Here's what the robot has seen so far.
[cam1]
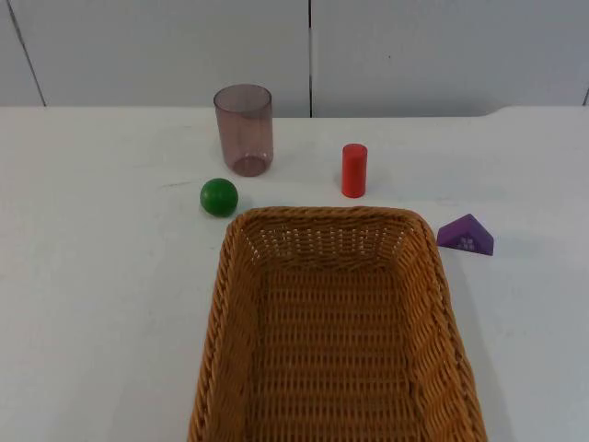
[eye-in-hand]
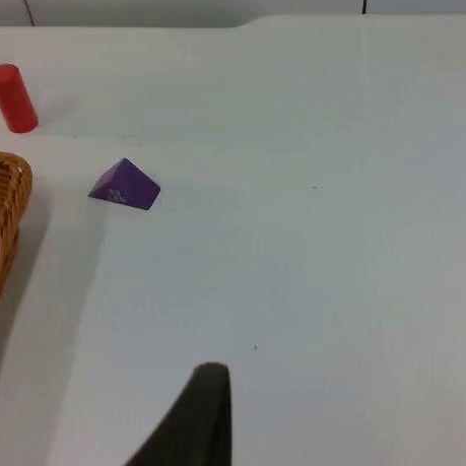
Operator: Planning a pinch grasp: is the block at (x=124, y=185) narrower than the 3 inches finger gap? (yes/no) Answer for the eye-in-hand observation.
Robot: Yes
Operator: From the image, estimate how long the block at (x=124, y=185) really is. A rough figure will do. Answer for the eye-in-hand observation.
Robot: 2 inches
